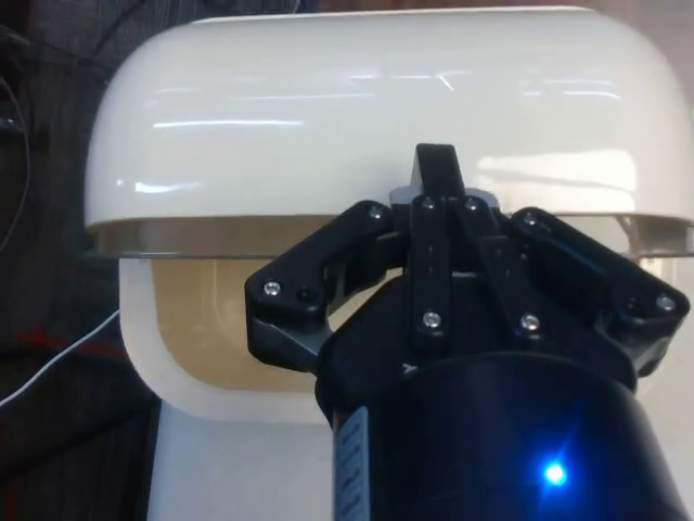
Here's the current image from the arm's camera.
Query: how far the spot at x=71, y=326 from the spot at x=325, y=45
A) 67.5 cm
B) 128.2 cm
C) 243.2 cm
D) 461.5 cm
Result: B)
Query: In this picture, how far from the camera is the spot at x=54, y=289?
A) 89.2 cm
B) 141.3 cm
Result: B)
Query: What's the camera's distance to the spot at x=408, y=70?
A) 97.0 cm
B) 27.9 cm
C) 52.0 cm
Result: B)
Query: Relative to the camera, is the spot at x=325, y=45 nearer than the spot at x=258, y=386?
A) No
B) Yes
Result: B)
Query: Is the spot at x=678, y=166 out past 10 cm from the camera?
A) Yes
B) No
Result: A)
Query: Depth to the spot at x=142, y=114, please.
A) 28.7 cm
B) 16.1 cm
Result: A)
Query: Measure how far the spot at x=54, y=289 and the spot at x=678, y=166 are from each other.
A) 136.9 cm
B) 230.2 cm
C) 81.4 cm
D) 48.4 cm
Result: A)
